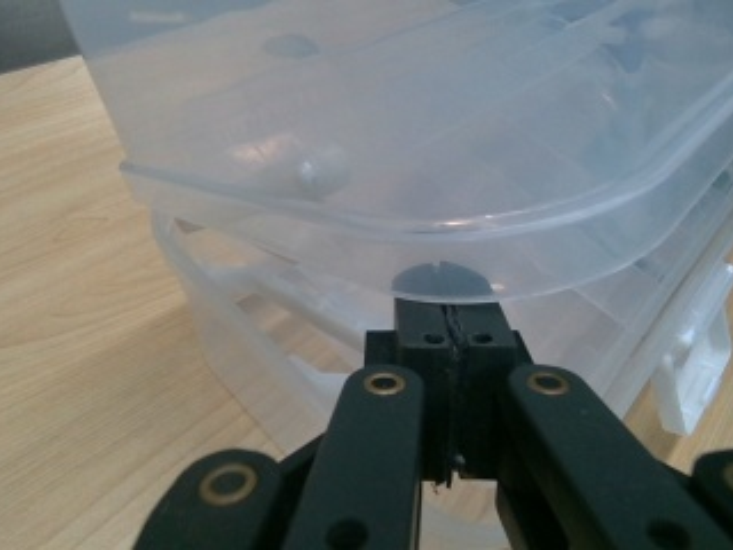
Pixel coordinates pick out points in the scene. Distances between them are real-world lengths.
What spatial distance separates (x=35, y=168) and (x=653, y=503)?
1.295 feet

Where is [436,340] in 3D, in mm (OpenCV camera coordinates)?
(12, 11, 87)

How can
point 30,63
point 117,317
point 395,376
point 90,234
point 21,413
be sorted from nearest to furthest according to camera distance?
1. point 395,376
2. point 21,413
3. point 117,317
4. point 90,234
5. point 30,63

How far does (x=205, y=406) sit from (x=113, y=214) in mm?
149

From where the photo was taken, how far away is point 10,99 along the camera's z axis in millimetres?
378

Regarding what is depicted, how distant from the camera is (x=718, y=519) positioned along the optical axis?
0.171 feet

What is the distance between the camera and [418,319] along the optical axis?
92 mm

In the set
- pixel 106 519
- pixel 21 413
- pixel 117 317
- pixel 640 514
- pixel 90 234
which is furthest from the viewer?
pixel 90 234

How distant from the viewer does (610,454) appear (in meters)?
0.057

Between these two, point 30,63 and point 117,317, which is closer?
point 117,317

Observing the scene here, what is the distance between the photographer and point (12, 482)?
0.225 meters

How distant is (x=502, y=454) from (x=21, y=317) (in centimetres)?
28.4

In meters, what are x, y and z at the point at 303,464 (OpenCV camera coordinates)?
(-0.008, 0.026, 0.068)

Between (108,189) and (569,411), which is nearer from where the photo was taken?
(569,411)

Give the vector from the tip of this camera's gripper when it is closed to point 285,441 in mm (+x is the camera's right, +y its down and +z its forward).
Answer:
(-53, 73, 130)

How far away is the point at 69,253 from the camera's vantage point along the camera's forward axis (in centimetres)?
30.1

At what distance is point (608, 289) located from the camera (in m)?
0.334

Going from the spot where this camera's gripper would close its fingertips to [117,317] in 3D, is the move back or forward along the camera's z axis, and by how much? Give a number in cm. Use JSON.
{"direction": "forward", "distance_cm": 16.7}

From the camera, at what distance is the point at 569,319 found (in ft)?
1.058

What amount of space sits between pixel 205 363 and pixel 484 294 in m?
0.209

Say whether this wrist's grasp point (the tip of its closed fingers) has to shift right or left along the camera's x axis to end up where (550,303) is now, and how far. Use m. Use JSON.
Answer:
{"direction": "right", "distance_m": 0.110}

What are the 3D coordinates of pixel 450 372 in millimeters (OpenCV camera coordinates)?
(14, 16, 83)

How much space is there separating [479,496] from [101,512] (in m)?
0.175

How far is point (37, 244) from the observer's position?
0.303 meters

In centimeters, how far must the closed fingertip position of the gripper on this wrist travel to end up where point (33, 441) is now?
22.1

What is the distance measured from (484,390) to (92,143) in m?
0.371

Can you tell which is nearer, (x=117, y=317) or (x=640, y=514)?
(x=640, y=514)
